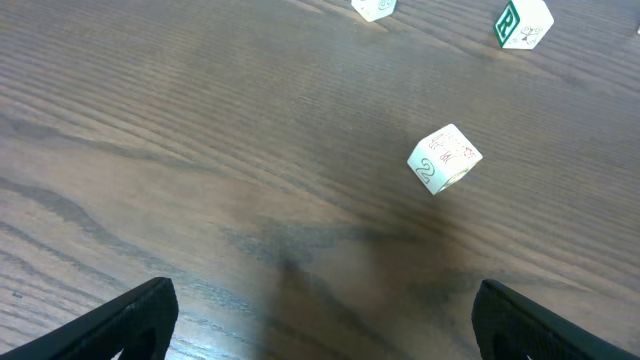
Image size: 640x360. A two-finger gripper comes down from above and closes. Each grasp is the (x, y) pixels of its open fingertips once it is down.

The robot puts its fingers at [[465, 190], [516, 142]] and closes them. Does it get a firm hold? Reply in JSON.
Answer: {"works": false, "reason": "finger_hits_object"}

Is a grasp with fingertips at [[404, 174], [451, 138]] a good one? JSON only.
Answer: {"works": true}

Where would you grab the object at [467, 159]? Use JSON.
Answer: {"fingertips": [[402, 126], [474, 208]]}

